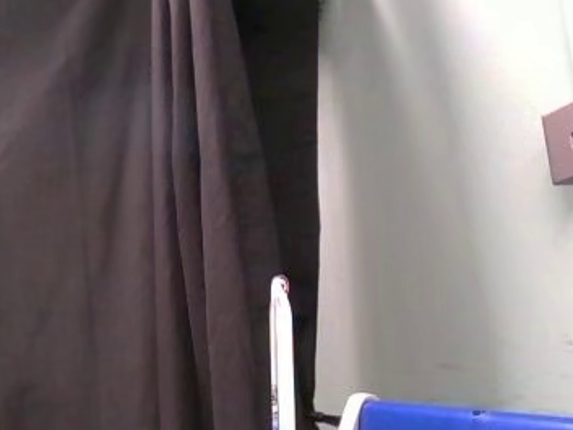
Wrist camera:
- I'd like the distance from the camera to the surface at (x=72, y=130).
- 46.2 in.
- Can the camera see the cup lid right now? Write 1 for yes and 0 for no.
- 0
